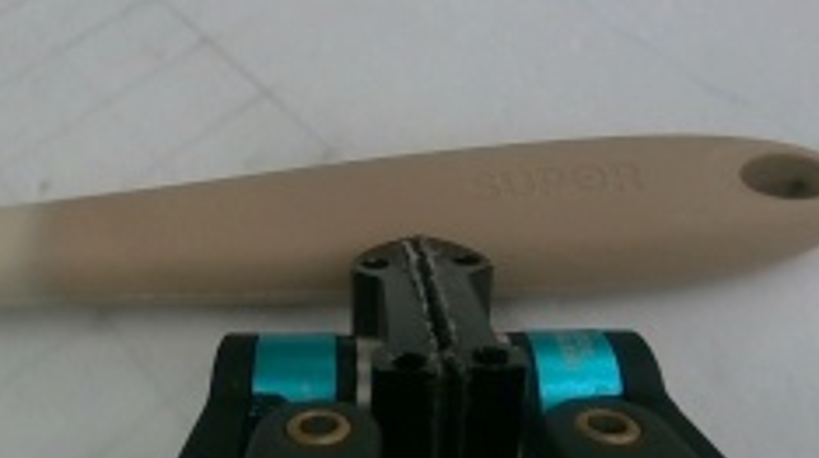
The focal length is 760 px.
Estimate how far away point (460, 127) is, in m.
0.132
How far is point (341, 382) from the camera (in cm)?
7.4
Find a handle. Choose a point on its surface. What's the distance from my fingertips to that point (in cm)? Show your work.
Where the fingertips would meet: pixel (396, 322), depth: about 11.2 cm
Handle: pixel (621, 211), depth: about 9.2 cm
Ahead = object depth - fingertip depth = 9.2 - 11.2 = -2.0 cm
Right of the fingertips: about 2.6 cm
Down from the fingertips: about -1.5 cm
Total distance = sqrt(ahead^2 + right^2 + down^2) = sqrt((-2.0)^2 + 2.6^2 + (-1.5)^2) = 3.6 cm
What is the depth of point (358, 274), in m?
0.088
